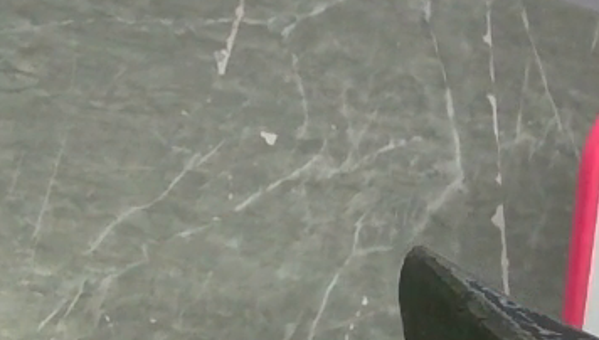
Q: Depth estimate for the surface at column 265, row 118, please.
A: 53.8 centimetres
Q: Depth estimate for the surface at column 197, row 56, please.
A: 55.5 centimetres
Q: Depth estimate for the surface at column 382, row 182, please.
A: 53.7 centimetres
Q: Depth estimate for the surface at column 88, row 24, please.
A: 54.1 centimetres
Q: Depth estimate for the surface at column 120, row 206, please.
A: 46.0 centimetres
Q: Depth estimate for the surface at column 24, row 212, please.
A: 43.6 centimetres
